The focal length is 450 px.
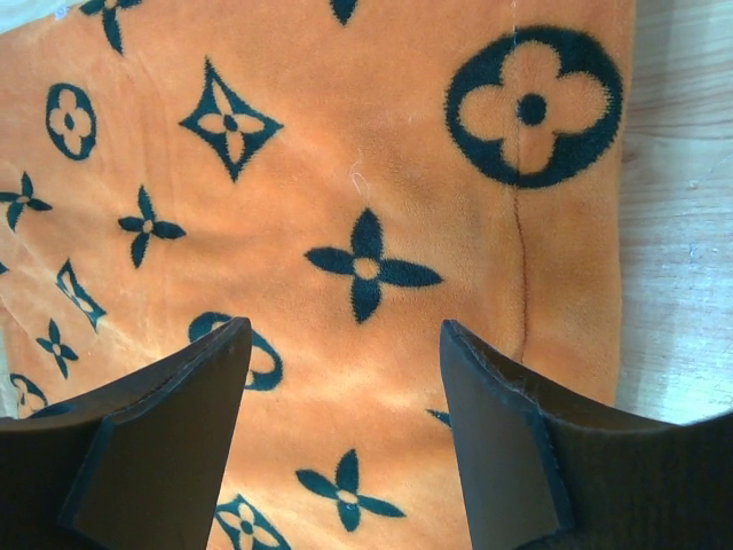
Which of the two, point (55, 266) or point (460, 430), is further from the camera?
point (55, 266)

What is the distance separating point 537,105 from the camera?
0.521 ft

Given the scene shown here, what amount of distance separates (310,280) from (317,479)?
0.116 m

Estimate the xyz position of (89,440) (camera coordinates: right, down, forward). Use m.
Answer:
(-0.038, 0.024, 0.062)

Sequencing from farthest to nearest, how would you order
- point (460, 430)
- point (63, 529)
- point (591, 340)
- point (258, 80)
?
point (258, 80) > point (591, 340) > point (460, 430) > point (63, 529)

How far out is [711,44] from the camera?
0.474 feet

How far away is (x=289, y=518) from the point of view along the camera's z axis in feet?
0.890

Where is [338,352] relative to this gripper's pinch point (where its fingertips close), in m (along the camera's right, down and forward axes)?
(-0.006, 0.021, 0.074)

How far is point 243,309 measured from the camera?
247 mm

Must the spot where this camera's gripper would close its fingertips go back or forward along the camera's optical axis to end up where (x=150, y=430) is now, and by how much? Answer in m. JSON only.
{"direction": "back", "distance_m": 0.069}

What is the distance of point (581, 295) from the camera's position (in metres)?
0.170

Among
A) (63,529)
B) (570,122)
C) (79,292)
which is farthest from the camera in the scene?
(79,292)

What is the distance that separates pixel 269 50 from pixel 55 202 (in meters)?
0.232

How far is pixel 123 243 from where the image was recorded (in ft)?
0.977

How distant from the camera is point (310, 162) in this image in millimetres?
211

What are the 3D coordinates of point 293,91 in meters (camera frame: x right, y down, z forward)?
(-0.032, -0.084, 0.206)

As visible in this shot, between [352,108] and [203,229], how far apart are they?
4.76 inches

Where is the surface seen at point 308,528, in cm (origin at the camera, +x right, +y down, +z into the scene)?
(-3.3, 15.4, 26.5)

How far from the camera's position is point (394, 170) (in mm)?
193

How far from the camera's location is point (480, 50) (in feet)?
0.543

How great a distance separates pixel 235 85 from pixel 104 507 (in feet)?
0.673

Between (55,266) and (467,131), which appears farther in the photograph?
(55,266)

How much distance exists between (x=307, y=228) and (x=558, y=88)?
124mm

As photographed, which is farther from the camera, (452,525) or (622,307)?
(452,525)

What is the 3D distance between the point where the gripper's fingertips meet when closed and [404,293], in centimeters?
6.0

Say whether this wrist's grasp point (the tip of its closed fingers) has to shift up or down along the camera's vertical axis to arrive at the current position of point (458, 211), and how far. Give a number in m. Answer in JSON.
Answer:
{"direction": "up", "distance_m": 0.045}

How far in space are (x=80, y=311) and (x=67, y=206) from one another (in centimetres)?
7.9
